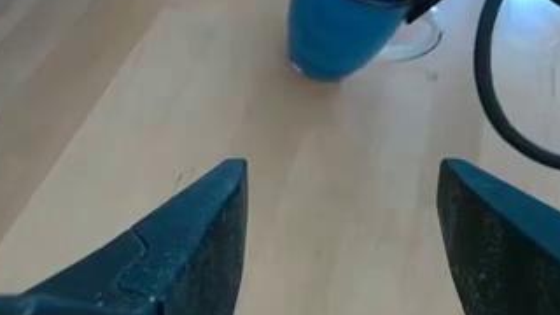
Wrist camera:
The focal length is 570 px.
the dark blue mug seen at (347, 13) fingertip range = 286 mm
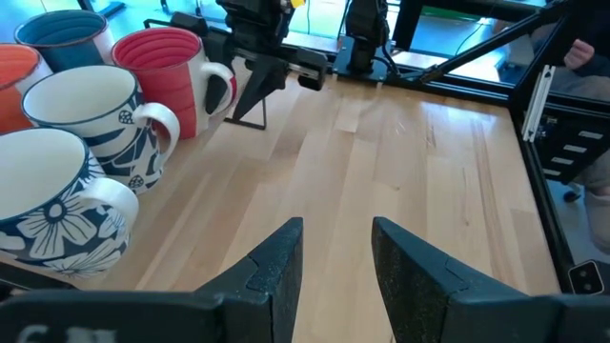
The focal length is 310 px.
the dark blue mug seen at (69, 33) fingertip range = 405 mm
